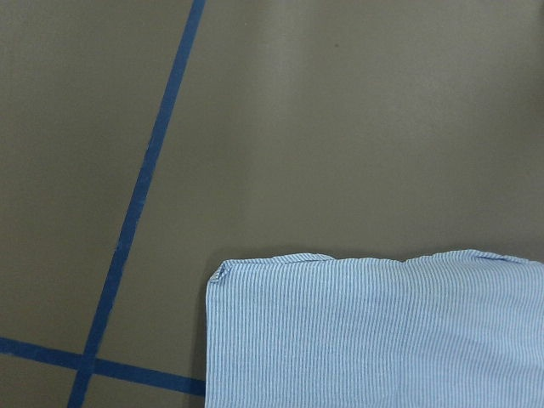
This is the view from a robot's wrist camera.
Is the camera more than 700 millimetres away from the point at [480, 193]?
No
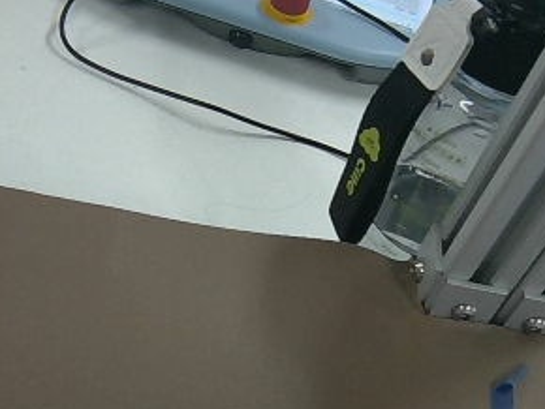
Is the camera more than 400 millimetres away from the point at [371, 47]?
Yes
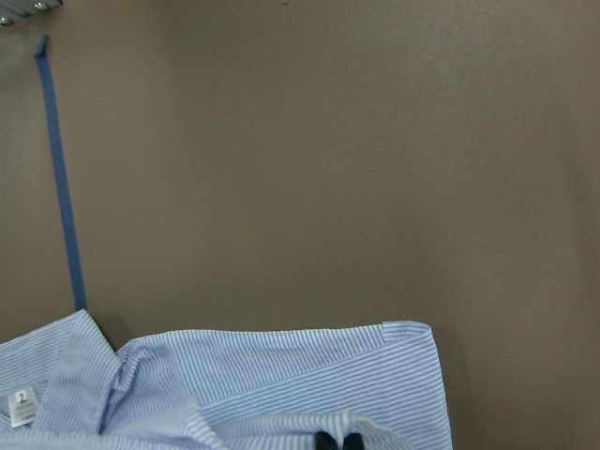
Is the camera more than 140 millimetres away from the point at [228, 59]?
Yes
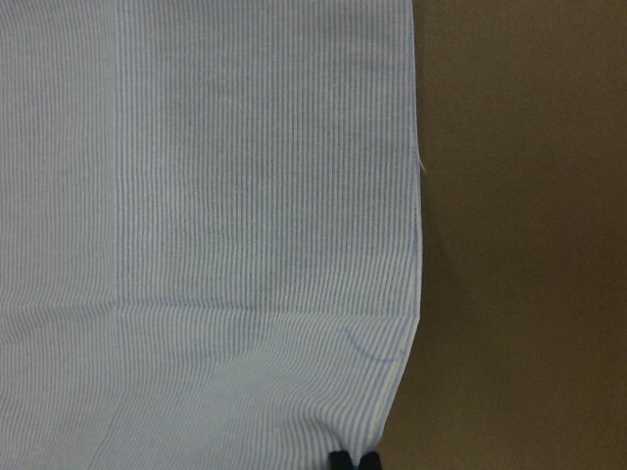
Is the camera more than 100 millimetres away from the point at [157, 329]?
Yes
